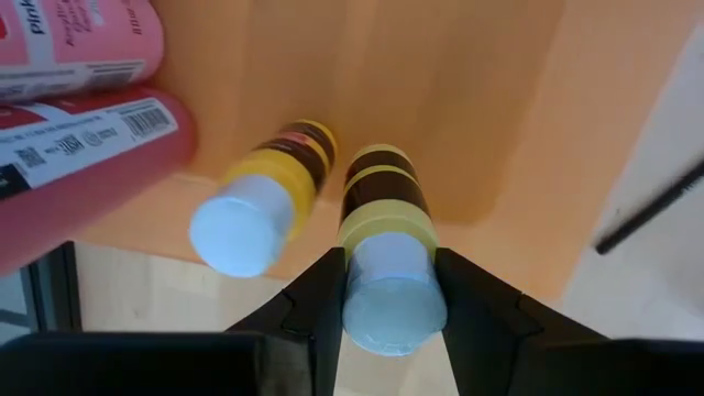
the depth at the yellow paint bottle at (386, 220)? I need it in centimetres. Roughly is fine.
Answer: 11 cm.
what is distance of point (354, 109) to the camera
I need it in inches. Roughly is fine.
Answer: 7 in.
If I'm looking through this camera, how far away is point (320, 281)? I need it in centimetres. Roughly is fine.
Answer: 8 cm.
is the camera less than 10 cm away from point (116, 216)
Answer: Nope.
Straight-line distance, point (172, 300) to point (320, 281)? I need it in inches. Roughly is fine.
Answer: 8 in.
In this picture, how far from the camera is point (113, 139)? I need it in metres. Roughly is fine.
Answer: 0.14 m.
